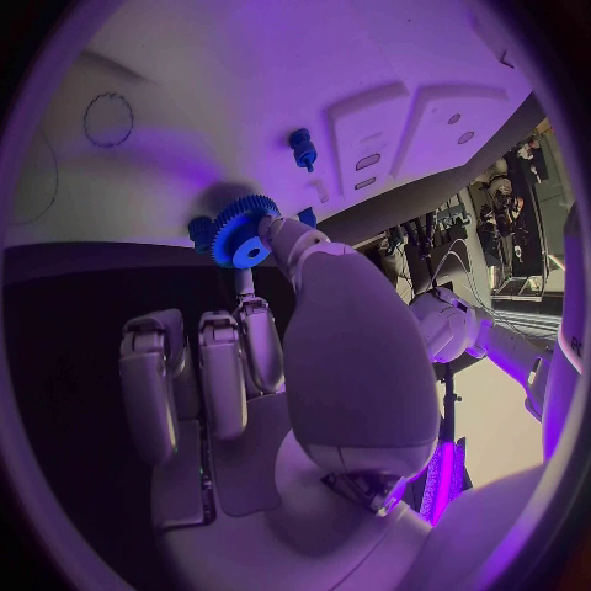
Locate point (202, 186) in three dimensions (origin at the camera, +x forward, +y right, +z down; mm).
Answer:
(98, -62, -62)

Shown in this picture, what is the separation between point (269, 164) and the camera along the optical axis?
10.6cm

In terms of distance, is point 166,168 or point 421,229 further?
point 421,229

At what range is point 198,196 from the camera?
105mm

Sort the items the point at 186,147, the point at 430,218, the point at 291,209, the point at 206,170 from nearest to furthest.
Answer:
the point at 186,147
the point at 206,170
the point at 291,209
the point at 430,218

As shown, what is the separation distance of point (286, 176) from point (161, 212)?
0.102 metres

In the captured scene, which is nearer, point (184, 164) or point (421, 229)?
point (184, 164)

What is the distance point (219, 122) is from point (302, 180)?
90 mm

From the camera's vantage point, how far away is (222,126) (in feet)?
0.212

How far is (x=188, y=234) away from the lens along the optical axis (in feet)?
0.474

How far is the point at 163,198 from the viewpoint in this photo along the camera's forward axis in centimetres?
8.8

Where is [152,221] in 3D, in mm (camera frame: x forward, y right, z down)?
(99, -109, -47)

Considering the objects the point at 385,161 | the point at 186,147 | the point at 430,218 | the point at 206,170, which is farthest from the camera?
the point at 430,218

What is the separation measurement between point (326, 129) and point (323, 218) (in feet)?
0.508

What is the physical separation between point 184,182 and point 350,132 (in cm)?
11.1

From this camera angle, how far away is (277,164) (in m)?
0.109

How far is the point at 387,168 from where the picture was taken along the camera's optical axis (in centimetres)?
13.7

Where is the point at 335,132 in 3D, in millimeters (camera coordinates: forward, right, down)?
(83, 28, -82)

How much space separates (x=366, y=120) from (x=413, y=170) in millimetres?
129

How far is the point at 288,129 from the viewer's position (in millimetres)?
82

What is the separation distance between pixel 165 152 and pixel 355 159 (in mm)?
133

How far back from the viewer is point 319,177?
141 mm

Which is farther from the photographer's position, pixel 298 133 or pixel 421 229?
pixel 421 229
